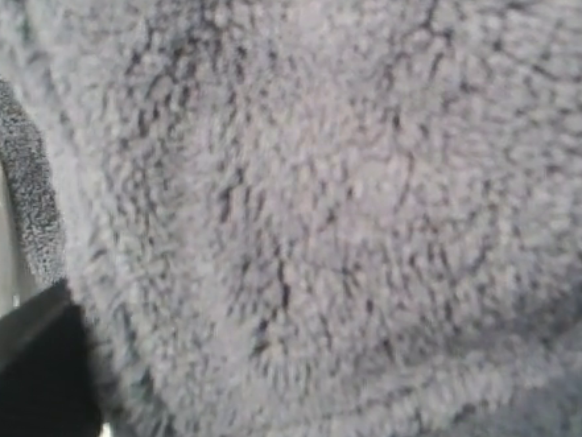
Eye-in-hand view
Find the real distance, not the image one, between the spot at (0,44) and the spot at (284,172).
4.8cm
Give me the range from the camera to the spot at (275,293).
9.0cm
What's the camera's distance to the spot at (368,281)?
8.5cm
what depth is the spot at (284,172) at
8.7cm
